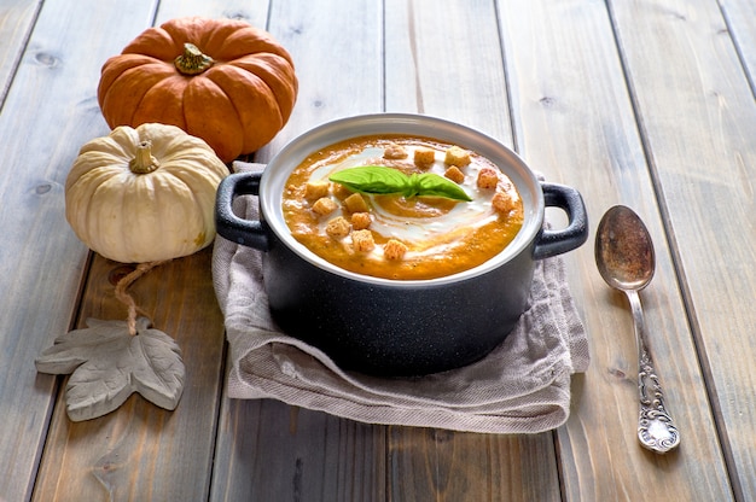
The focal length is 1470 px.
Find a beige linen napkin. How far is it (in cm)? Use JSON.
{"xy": [412, 401], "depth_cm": 82.3}
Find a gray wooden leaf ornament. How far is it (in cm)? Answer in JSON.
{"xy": [115, 367], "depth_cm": 84.6}
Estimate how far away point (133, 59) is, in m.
0.997
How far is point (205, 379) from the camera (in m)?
0.852
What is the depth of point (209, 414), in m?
0.833
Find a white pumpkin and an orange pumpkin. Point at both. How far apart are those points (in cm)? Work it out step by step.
White pumpkin: pixel (144, 193), depth ~ 89.3 cm
Orange pumpkin: pixel (202, 82), depth ~ 98.0 cm
Difference in the image plane ~ 8.2 cm
Depth difference = 98.0 - 89.3 = 8.7 cm
Total distance = sqrt(difference in the image plane**2 + depth difference**2) = sqrt(8.2**2 + 8.7**2) = 12.0 cm
